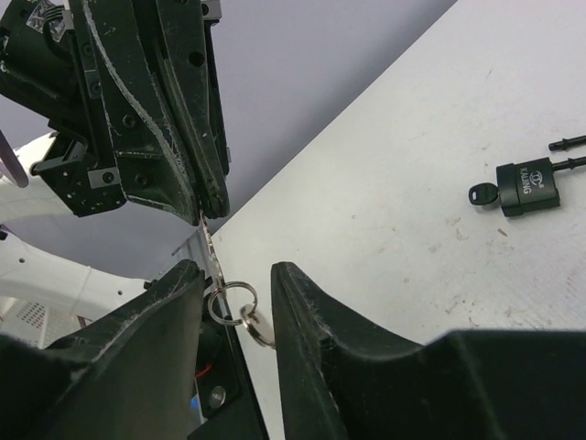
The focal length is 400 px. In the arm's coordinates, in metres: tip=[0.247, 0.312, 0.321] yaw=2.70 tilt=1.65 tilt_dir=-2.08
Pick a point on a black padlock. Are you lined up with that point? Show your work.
Black padlock: at (525, 190)
Going straight down, the gripper lands: below the image
Gap right in the image ≈ 0.127 m
Gap up in the image ≈ 0.208 m
Image right, in the arm's axes = (cos(yaw), sin(yaw)) = (cos(2.70), sin(2.70)) = (-0.904, 0.427)
Image up, in the arm's axes = (-sin(yaw), cos(yaw)) = (-0.427, -0.904)
Move = gap right · image right + gap up · image up = 0.127 · (-0.904, 0.427) + 0.208 · (-0.427, -0.904) = (-0.204, -0.134) m
Target = tip + move = (0.247, 0.312) + (-0.204, -0.134) = (0.043, 0.178) m
Length of the move = √((-0.204)² + (-0.134)²) = 0.244 m
Lined up (within 0.02 m)? 0.244 ≥ 0.02, so no
